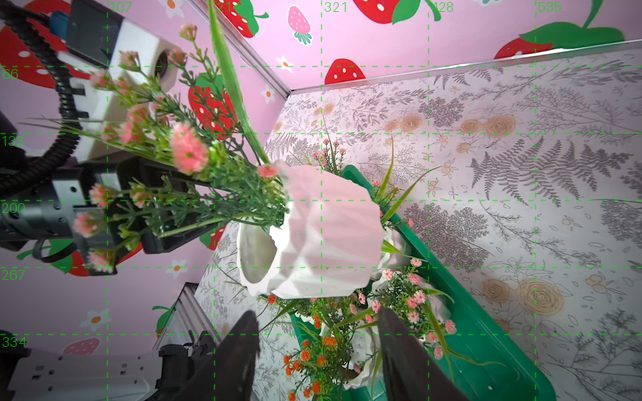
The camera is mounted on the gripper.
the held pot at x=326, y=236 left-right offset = 0.004 m to the right
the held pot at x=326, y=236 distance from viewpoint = 0.129 m
